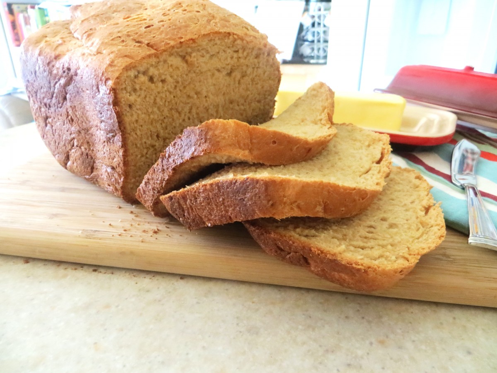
**Going by depth from the camera, is the bread slice at (290, 185) the nearer one relative to the spot at (148, 113)?**
Yes.

**Going by depth from the camera, is the spot at (327, 197) the nearer one relative to the stick of butter at (357, 108)?**
Yes.

**Going by depth from the camera, is the spot at (169, 252) the nearer one relative to the spot at (396, 104)?**
Yes.

